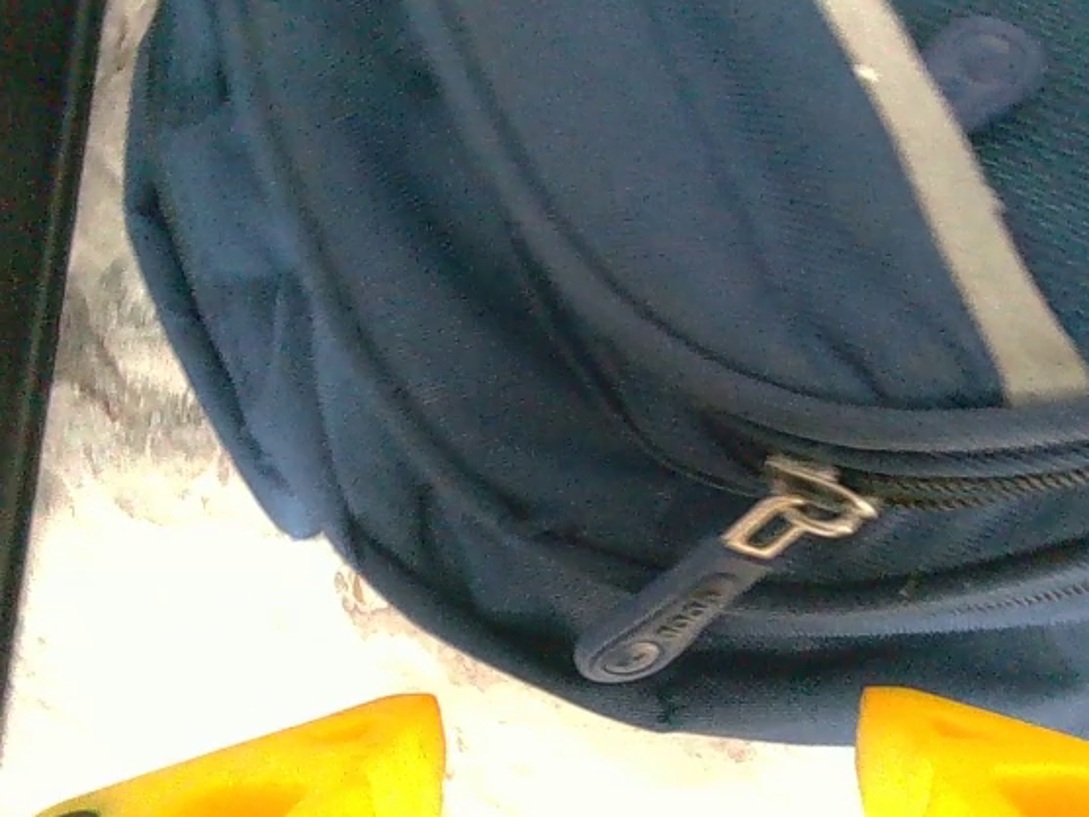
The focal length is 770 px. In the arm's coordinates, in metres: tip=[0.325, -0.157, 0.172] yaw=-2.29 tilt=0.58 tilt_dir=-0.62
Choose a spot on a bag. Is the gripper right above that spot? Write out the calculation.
Bag: at (728, 387)
Going straight down, the gripper lands at: (662, 675)
Offset right in the picture ≈ 0.010 m
Offset up in the picture ≈ 0.040 m
Picture right, in the arm's axes = (cos(yaw), sin(yaw)) = (cos(-2.29), sin(-2.29)) = (-0.659, -0.752)
Picture up, in the arm's axes = (-sin(yaw), cos(yaw)) = (0.752, -0.659)
Move = offset right × picture right + offset up × picture up = 0.010 × (-0.659, -0.752) + 0.040 × (0.752, -0.659) = (0.023, -0.034) m
Goal = tip + move = (0.325, -0.157) + (0.023, -0.034) = (0.348, -0.191) m
Length of the move = √(0.023² + (-0.034)²) = 0.041 m
Lined up (within 0.02 m)? 0.041 ≥ 0.02, so no
